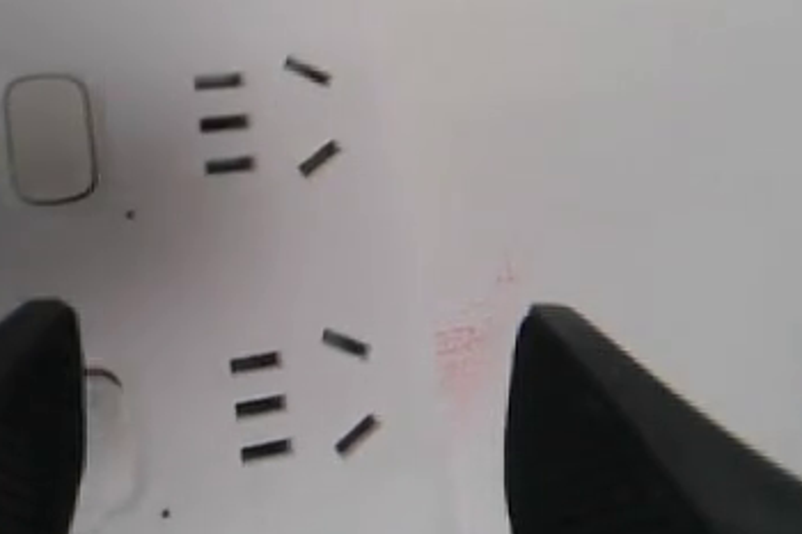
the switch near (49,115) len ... 1.7 centimetres
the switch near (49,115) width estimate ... 1.1 centimetres
